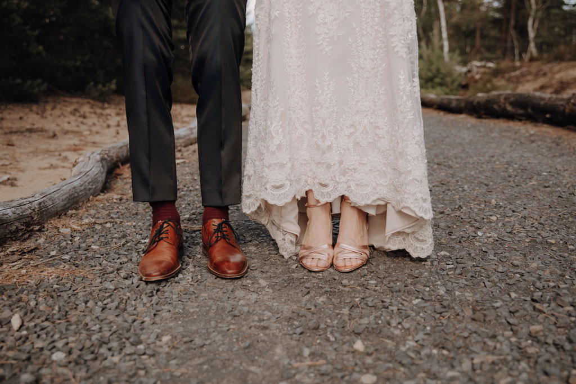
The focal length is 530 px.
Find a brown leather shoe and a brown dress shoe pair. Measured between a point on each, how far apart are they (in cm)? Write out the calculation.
Brown leather shoe: at (162, 251), depth ≈ 148.1 cm
Brown dress shoe pair: at (174, 249), depth ≈ 150.7 cm
Offset across the image ≈ 2.7 cm
Depth offset = 150.7 - 148.1 = 2.6 cm
Straight-line distance = sqrt(offset across the image^2 + depth offset^2) = sqrt(2.7^2 + 2.6^2) = 3.7 cm
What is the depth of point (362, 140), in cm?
149.7
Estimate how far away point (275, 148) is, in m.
1.490
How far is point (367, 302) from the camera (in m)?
1.336
